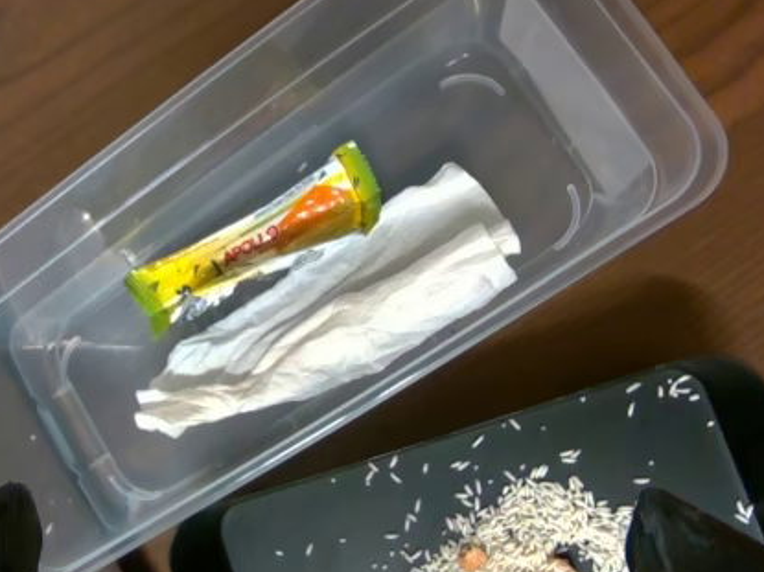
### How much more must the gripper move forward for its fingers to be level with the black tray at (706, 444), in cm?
15.1 cm

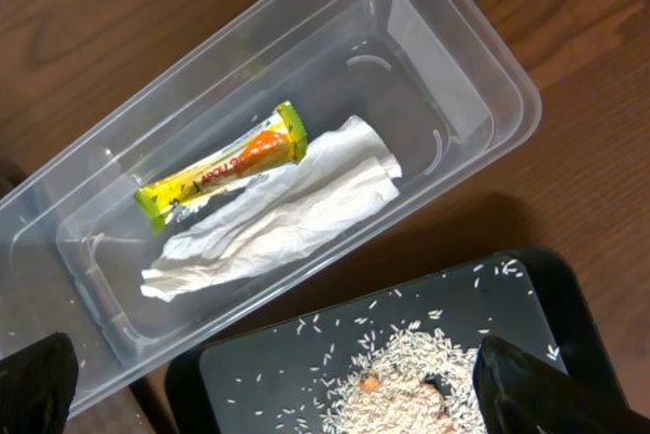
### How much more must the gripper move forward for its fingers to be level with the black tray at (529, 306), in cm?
15.0 cm

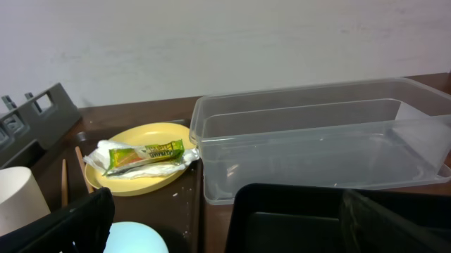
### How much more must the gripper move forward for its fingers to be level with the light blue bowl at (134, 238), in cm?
10.0 cm

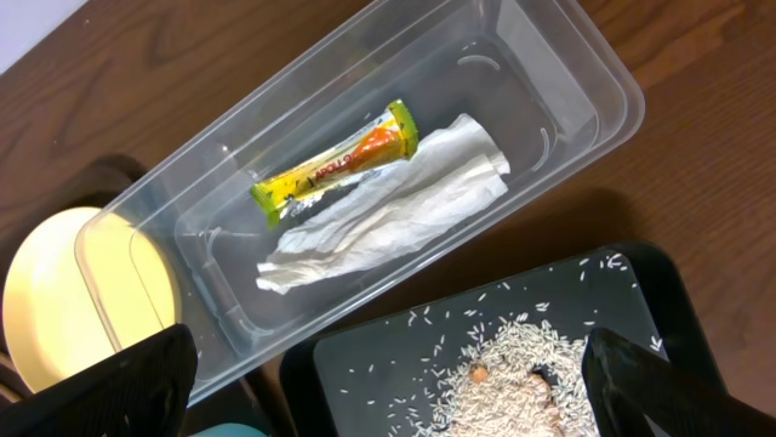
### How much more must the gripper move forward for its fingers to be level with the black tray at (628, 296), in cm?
15.3 cm

